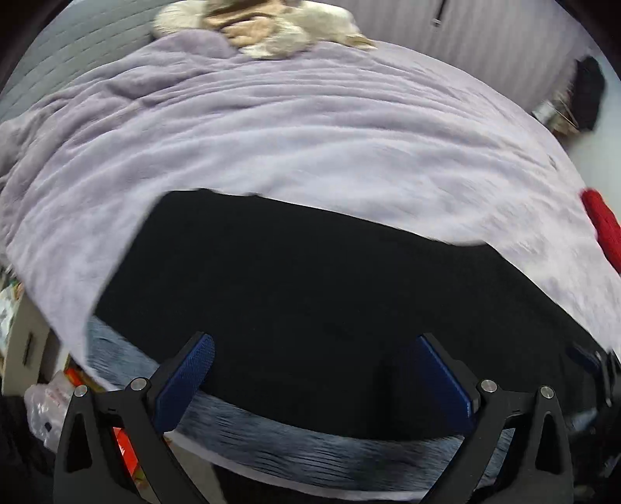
3D dist the point at 517,220 to the point at 279,335: 32.6 cm
the point at 307,232 depth: 16.5 cm
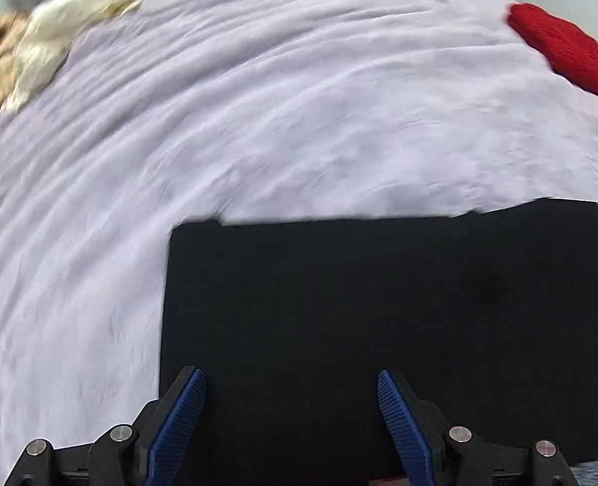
3D dist the point at 455,200 to the point at 388,139: 8.3 cm
the point at 455,200 depth: 23.4 cm
